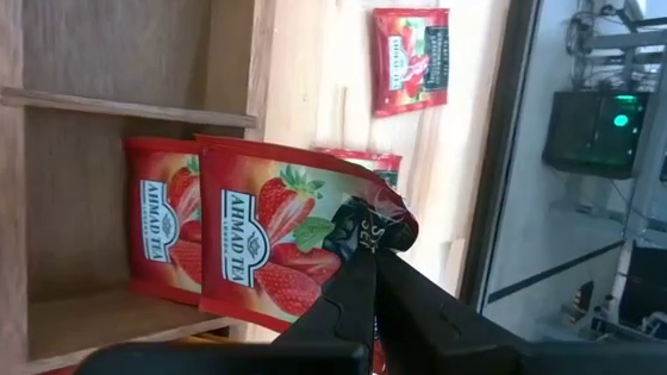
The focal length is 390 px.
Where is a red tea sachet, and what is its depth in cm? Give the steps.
Pixel: (410, 57)
Edges: (410, 8), (410, 110)
Apparent span = 110 - 8 = 102 px
Real span ≈ 6.3 cm
Depth = focal length × real span / apparent span = 390 × 6.3 / 102 = 24.1 cm
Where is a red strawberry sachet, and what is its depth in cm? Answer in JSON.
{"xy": [293, 200], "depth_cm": 11.8}
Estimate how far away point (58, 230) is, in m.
0.142
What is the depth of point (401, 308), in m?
0.074
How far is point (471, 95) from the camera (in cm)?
31.3
